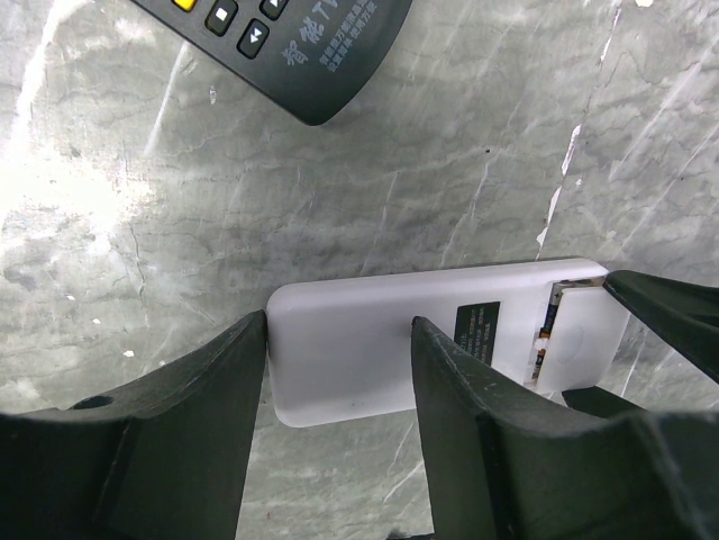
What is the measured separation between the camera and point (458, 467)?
81mm

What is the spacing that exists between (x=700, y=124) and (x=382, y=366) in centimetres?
15.5

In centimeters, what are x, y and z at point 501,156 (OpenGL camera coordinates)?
(5.0, 4.1, -15.4)

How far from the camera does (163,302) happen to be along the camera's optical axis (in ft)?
0.47

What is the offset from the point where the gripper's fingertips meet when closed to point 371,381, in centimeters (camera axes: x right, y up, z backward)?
(1.1, -2.1, -0.8)

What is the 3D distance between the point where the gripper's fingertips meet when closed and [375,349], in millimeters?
15

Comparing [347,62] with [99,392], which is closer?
[347,62]

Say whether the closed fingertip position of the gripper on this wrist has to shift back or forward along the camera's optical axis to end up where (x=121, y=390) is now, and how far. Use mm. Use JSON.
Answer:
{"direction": "back", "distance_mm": 66}

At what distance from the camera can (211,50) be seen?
0.10 m

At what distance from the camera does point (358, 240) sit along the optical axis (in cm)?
15.3

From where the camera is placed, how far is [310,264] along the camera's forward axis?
152mm

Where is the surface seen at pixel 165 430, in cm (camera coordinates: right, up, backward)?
(-3.1, -2.5, -7.0)

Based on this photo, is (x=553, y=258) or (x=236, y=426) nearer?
(x=236, y=426)

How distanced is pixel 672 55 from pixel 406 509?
0.23 meters

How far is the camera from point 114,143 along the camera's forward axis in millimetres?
122

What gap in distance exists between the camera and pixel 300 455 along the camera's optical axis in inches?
7.41

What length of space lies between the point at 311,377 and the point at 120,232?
0.249 ft

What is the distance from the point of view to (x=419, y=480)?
0.21 meters

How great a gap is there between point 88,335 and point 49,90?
0.245ft

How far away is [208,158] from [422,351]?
8.4cm

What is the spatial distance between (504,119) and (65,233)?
0.14 meters

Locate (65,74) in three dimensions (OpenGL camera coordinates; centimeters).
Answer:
(-7.6, 5.1, -11.3)

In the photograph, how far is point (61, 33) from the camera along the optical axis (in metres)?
0.11

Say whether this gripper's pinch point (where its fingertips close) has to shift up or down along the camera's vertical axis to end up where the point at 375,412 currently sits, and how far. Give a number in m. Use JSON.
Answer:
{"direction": "down", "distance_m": 0.034}

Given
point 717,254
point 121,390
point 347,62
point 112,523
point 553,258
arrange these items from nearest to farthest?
point 112,523, point 121,390, point 347,62, point 553,258, point 717,254

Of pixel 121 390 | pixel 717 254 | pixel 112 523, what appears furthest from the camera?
pixel 717 254

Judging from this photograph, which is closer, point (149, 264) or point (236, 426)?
point (236, 426)
